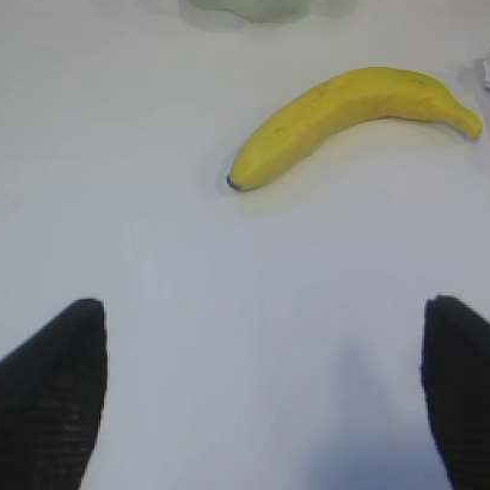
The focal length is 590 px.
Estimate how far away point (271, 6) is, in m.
0.55
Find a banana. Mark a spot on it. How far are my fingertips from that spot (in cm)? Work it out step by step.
Where the fingertips would meet: at (265, 338), depth ≈ 12.0 cm
Banana: at (366, 95), depth ≈ 45.2 cm
Forward = object depth - fingertip depth = 45.2 - 12.0 = 33.2 cm
Right of the fingertips ≈ 8.4 cm
Down from the fingertips ≈ -10.0 cm
Total distance = √(forward² + right² + down²) = √(33.2² + 8.4² + (-10.0)²) = 35.7 cm
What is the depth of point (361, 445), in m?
0.33
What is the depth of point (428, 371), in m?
0.12
